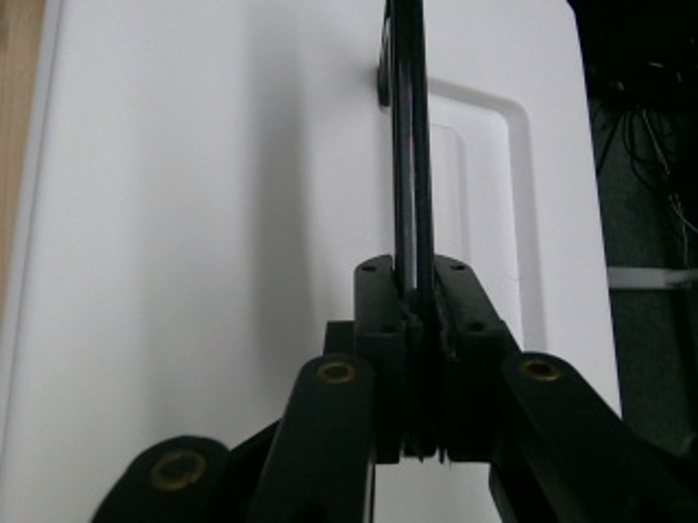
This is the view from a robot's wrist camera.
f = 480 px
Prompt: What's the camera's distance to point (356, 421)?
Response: 6.2 cm

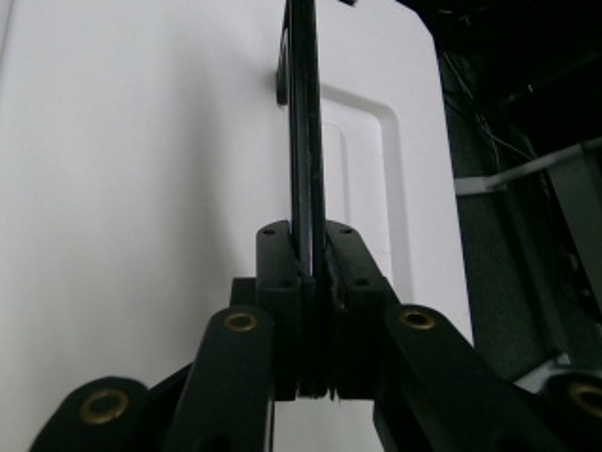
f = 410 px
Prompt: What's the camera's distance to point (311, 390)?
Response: 8.5 cm

